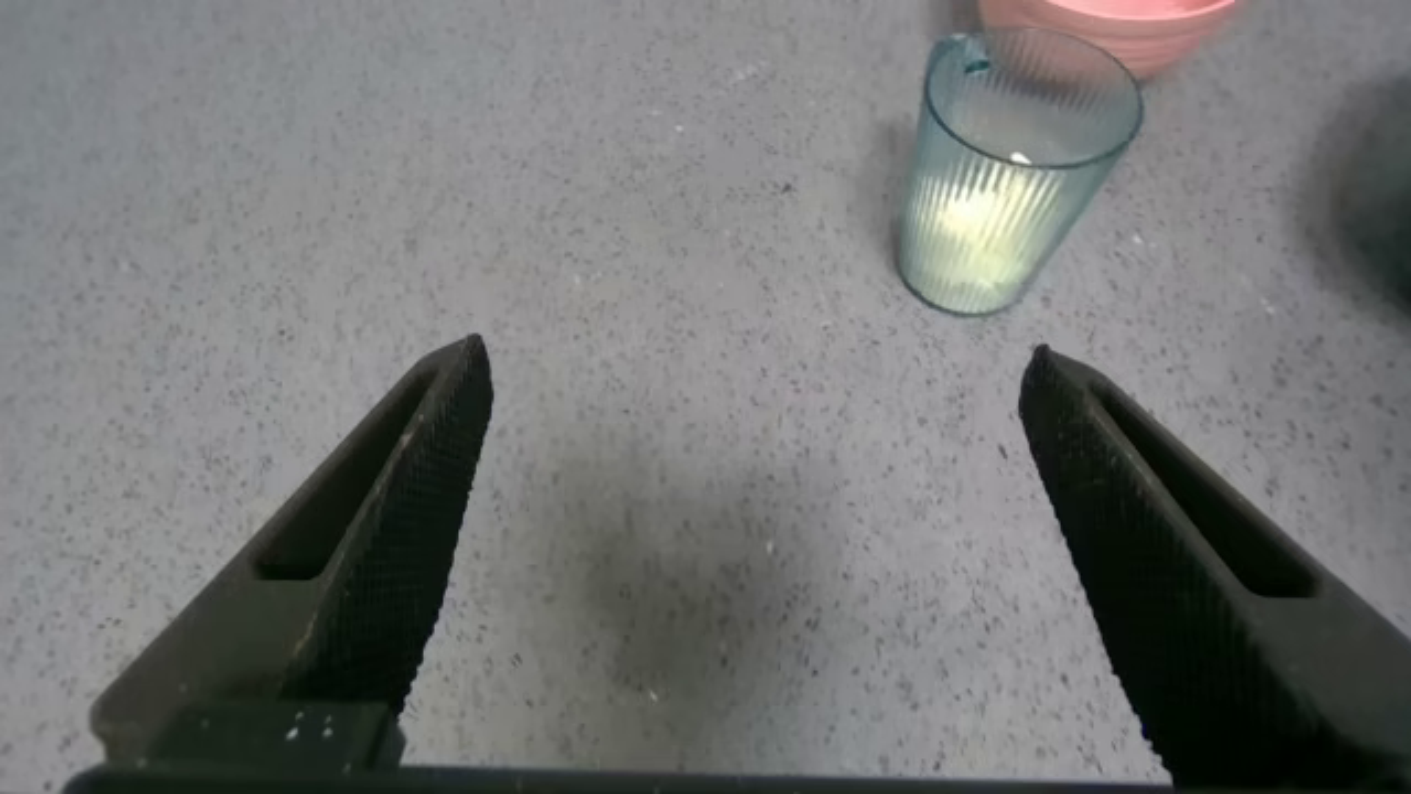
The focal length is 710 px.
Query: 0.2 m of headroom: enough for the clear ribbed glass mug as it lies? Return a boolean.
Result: true
